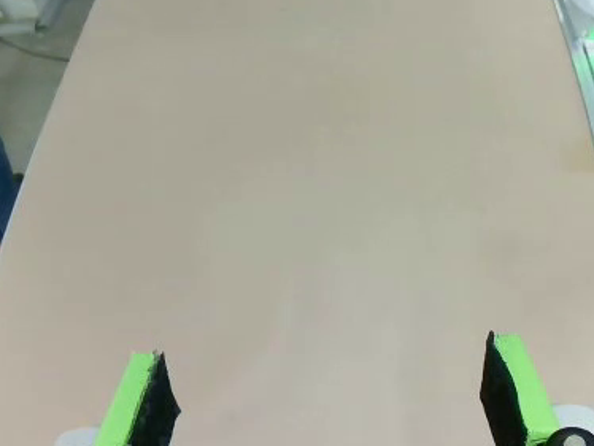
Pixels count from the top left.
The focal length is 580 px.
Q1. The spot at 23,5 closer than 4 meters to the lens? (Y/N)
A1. Y

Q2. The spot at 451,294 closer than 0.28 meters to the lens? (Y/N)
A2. N

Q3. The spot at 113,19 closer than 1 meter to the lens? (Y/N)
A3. Y

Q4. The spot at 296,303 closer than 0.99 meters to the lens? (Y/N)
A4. Y

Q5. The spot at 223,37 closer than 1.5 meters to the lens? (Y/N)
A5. Y

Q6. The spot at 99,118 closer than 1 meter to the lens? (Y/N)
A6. Y

